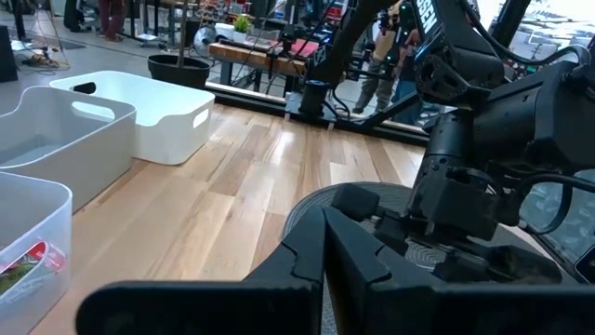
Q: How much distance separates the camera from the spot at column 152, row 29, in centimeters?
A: I'd say 414 centimeters.
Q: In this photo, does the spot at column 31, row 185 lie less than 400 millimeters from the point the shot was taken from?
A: yep
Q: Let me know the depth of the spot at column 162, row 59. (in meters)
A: The camera is 0.63 meters from the spot at column 162, row 59.
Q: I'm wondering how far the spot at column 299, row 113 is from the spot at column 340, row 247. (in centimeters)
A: Straight line: 67 centimeters.
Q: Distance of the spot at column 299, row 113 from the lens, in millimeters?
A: The spot at column 299, row 113 sits about 731 millimeters away.
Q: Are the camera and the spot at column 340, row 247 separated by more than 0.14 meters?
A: nope
